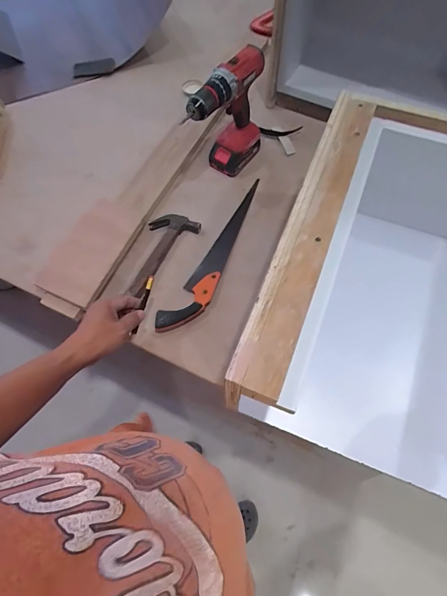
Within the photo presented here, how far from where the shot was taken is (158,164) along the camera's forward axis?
2.554 ft

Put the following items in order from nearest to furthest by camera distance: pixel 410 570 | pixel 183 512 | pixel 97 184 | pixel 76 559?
pixel 76 559 → pixel 183 512 → pixel 97 184 → pixel 410 570

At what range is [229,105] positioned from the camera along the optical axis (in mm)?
647

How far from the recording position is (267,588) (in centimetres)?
106.7

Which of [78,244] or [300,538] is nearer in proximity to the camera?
[78,244]

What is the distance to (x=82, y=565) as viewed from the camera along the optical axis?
0.209 metres

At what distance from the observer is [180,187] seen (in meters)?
0.765

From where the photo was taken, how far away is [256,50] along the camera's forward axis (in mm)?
618

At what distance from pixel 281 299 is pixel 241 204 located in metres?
0.404

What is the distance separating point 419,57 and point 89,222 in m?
0.872

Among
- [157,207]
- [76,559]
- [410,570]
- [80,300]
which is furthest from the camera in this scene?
[410,570]

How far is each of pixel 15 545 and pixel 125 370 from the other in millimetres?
1155

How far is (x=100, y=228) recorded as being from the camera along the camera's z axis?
71.8 cm

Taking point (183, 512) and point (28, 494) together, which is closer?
point (28, 494)

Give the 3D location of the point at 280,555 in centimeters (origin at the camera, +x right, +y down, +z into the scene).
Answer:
(18.5, 83.6, 110.7)

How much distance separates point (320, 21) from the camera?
0.756 m

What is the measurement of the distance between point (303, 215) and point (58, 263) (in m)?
0.488

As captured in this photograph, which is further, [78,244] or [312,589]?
[312,589]

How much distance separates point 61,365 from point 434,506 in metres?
1.269

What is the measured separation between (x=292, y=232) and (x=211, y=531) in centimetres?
33.0

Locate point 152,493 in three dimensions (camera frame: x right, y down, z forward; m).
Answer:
(-0.061, 0.168, 0.293)

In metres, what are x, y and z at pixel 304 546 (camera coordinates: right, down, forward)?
(0.274, 0.844, 1.160)

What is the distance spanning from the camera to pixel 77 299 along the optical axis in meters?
0.655
